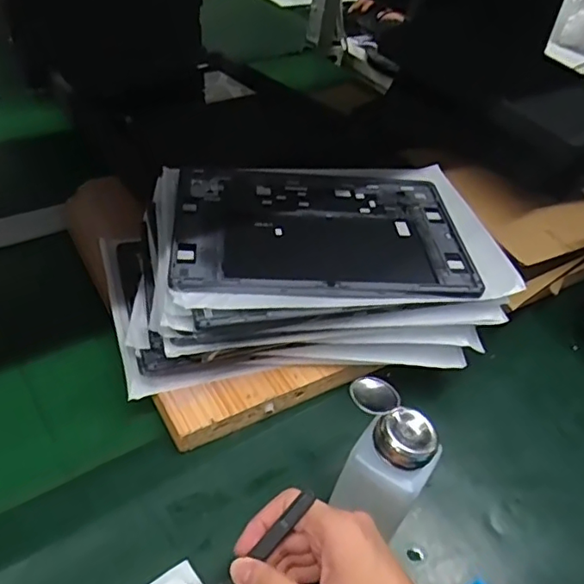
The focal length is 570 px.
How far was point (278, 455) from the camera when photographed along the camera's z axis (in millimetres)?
461

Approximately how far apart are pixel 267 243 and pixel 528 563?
321 millimetres

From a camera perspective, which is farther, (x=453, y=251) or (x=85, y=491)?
(x=453, y=251)

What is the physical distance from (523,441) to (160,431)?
31.7 cm

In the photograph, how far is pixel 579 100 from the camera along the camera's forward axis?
595 mm

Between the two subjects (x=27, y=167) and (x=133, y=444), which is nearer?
(x=133, y=444)

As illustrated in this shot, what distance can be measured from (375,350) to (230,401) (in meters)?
0.127

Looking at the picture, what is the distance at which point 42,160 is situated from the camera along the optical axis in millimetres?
1015

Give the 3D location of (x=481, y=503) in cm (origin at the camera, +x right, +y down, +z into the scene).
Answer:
(15.2, 16.9, 45.4)

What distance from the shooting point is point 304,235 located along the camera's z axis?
0.500 metres

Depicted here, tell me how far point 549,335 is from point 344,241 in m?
0.263

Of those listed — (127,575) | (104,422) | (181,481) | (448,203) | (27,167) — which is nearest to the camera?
(127,575)

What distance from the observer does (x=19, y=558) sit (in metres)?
0.383

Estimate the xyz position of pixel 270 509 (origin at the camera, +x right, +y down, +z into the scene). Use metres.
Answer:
(-0.013, 0.137, 0.357)

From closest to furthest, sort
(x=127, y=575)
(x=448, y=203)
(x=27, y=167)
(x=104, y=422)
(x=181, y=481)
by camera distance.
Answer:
(x=127, y=575), (x=181, y=481), (x=104, y=422), (x=448, y=203), (x=27, y=167)

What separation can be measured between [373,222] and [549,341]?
237 millimetres

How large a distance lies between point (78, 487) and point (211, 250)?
8.16 inches

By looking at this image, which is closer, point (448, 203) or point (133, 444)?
point (133, 444)

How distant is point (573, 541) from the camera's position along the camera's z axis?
44.2cm

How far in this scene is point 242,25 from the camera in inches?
60.66

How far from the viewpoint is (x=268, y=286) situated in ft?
1.445

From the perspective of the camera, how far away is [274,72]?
126.3 cm

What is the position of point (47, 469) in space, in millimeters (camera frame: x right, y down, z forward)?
(-189, 137, 439)
